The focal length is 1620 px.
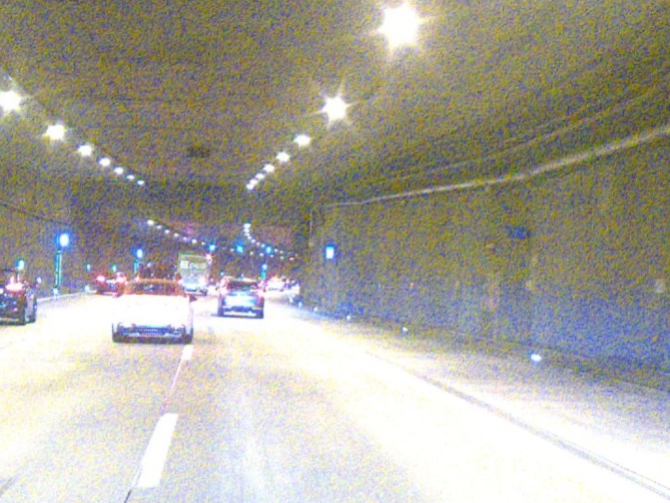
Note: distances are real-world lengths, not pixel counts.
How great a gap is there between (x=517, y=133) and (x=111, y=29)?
1552cm

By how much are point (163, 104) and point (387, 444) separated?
2009 centimetres

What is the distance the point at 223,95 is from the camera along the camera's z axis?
106 feet

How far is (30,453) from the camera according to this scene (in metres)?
14.2

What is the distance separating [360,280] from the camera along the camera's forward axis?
73569 millimetres

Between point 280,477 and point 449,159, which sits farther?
point 449,159

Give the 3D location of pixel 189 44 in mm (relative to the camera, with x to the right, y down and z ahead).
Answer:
(-2279, -3076, 25281)

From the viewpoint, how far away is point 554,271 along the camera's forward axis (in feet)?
109

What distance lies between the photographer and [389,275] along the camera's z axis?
62.8 meters

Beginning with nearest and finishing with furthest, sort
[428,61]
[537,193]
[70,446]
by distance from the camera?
[70,446] < [428,61] < [537,193]

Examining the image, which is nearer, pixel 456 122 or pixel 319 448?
pixel 319 448

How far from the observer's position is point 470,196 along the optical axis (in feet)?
145

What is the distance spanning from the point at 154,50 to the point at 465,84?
20.0ft

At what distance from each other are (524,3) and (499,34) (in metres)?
1.64

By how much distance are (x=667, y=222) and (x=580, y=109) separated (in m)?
6.63

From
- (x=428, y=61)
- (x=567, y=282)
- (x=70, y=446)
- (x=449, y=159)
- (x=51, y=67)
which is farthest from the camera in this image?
(x=449, y=159)

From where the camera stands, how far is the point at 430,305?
50949 mm

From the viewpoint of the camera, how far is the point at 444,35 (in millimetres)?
23565

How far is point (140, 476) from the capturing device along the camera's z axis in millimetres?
12657

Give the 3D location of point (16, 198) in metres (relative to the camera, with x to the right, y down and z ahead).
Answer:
(-15.07, -2.36, 76.12)

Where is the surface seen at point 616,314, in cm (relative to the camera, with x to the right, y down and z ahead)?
(488, 104, 2817)

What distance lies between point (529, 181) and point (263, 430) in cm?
1825

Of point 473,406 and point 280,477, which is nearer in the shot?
point 280,477
